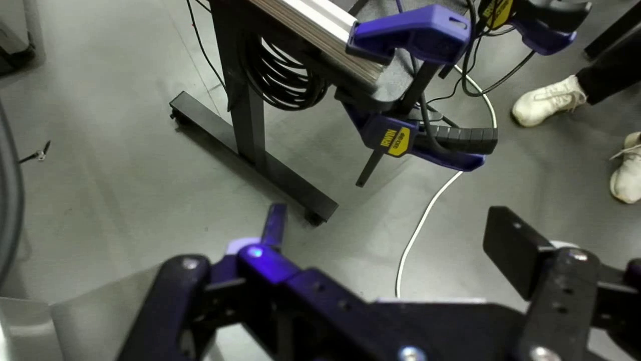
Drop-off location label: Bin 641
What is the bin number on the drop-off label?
The drop-off label gives bin number 641.

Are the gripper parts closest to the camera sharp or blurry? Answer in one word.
Blurry

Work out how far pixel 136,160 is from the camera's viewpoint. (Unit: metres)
around 1.072 m

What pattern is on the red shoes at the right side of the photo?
The shoes are white, not red.

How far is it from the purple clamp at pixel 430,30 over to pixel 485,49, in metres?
around 1.368 m

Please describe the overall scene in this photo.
The view looks down at a grey floor, with dark gripper parts close to the camera along the bottom. Above them is a table on a black metal leg, with blue-purple and black clamps and a coiled black cable. A white cable runs across the floor, and someone's feet are visible at the right.

